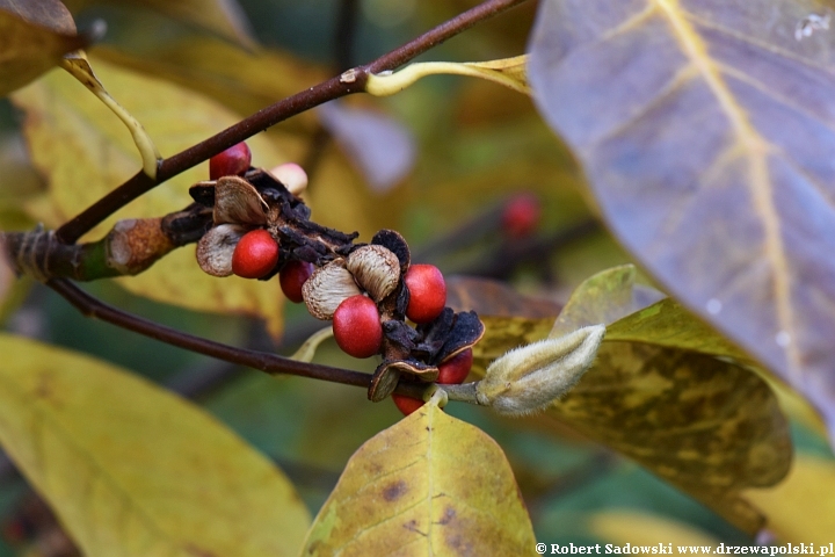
Question: Where along the depth axis is the dark dried pod segment at pixel <460, 335>, counting from the camera?
a: 8.9 centimetres b: 13.5 centimetres c: 20.7 centimetres
Answer: c

Question: If you measured from the camera, would the red seed at pixel <357, 326> or the large leaf at pixel <663, 396> be closer?
a: the large leaf b: the red seed
Answer: b

Question: what is distance of the brown twig at pixel <210, 345> to the camera
a: 21.4 centimetres b: 5.5 centimetres c: 2.8 centimetres d: 10.9 centimetres
Answer: a

Question: Is the separation between the dried beige pod scale at pixel <328, 289> and the camera under 12 centimetres?
a: Yes b: No
Answer: b

